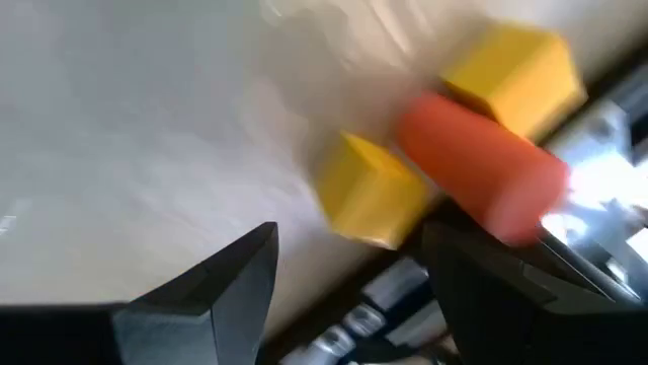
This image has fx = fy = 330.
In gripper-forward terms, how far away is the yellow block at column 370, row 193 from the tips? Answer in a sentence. Counting only the direction the gripper points, the yellow block at column 370, row 193 is ahead of the jaw tips by 1.8 cm.
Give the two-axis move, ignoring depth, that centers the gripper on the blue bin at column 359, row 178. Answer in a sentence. I don't see the blue bin anywhere in the frame.
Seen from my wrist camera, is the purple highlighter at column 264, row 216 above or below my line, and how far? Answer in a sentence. The camera can't see the purple highlighter from here.
